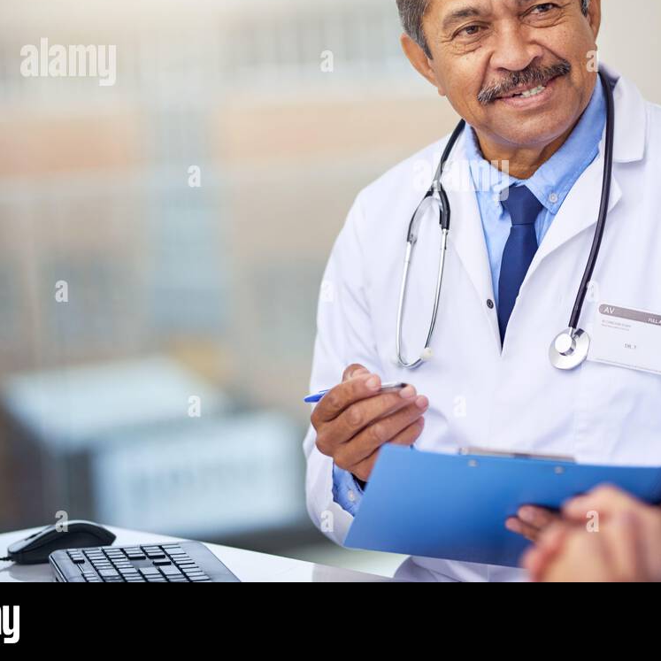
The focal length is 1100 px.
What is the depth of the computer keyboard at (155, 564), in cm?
123.1
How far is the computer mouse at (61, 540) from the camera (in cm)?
134.5
